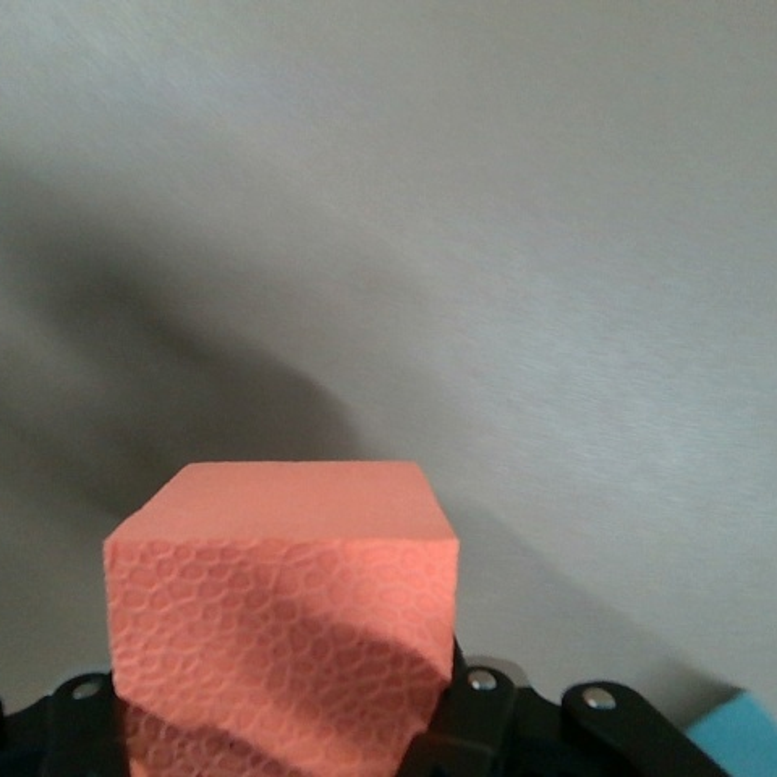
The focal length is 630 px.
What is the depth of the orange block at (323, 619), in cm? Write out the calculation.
Actual size ~ 5.8 cm
Opposite edges: (109, 619), (452, 619)
Apparent size = 452 - 109 = 343 px
Depth = focal length * actual size / apparent size = 630 * 5.8 / 343 = 10.7 cm
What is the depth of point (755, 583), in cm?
21.5
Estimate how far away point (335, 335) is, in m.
0.216
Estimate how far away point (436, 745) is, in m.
0.089
